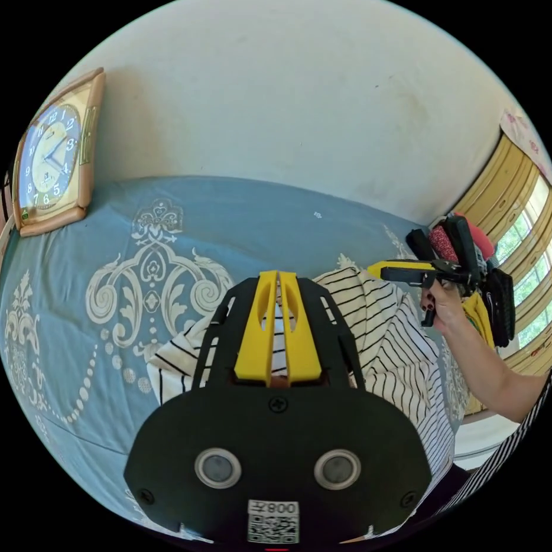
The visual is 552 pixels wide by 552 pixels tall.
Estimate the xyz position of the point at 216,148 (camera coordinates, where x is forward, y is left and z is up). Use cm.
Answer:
(35.4, 16.3, 34.6)

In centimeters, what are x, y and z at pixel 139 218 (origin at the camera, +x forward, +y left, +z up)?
(26.6, 28.9, 12.2)

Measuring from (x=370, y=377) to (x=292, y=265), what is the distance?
0.899ft

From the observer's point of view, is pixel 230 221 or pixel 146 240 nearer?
pixel 146 240

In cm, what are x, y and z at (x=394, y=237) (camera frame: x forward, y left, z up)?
(63.3, -54.3, 17.9)

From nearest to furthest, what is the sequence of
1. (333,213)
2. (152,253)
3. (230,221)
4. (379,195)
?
(152,253), (230,221), (333,213), (379,195)

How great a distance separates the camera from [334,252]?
0.404 m

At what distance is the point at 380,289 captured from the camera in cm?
40.2

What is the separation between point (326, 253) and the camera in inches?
15.36

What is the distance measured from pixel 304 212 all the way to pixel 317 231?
7.2 cm

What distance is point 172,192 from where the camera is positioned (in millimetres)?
329

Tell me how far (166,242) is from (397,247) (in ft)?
2.605

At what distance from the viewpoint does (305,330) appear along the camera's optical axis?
0.078m

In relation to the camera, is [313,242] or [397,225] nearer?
[313,242]

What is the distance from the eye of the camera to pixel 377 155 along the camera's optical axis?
46.2 centimetres

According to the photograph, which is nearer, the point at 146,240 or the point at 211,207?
the point at 146,240

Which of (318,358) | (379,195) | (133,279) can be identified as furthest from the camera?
(379,195)

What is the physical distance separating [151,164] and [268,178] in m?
0.360

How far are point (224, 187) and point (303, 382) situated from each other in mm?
459

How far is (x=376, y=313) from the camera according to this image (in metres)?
0.353

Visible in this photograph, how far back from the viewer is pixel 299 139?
1.269 feet

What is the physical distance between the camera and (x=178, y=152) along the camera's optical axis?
321 mm

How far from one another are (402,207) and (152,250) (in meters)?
1.158
